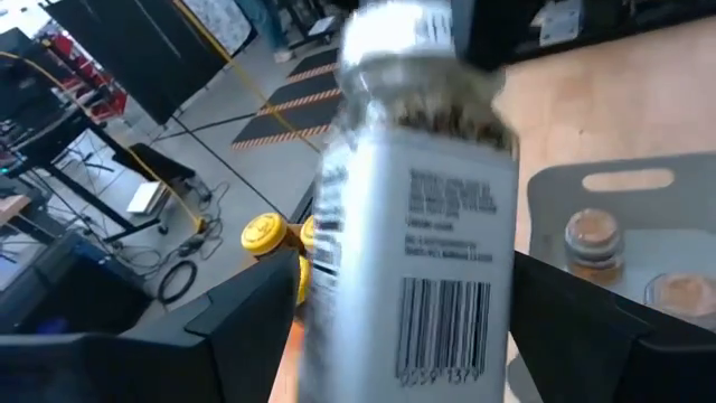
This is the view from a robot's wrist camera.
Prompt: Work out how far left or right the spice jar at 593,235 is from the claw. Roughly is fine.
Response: right 0.16 m

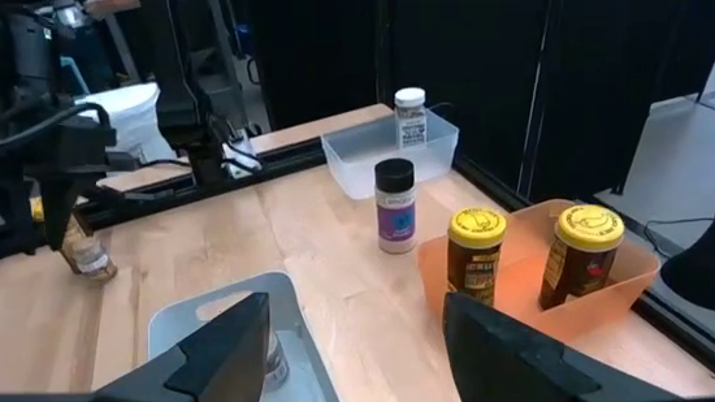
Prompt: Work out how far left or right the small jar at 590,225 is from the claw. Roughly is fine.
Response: right 0.22 m

